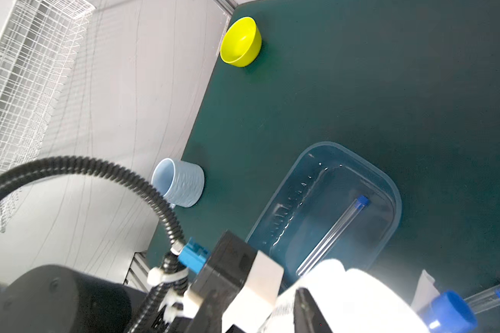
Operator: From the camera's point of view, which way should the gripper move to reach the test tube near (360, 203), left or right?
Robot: right
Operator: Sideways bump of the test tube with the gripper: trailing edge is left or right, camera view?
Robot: left
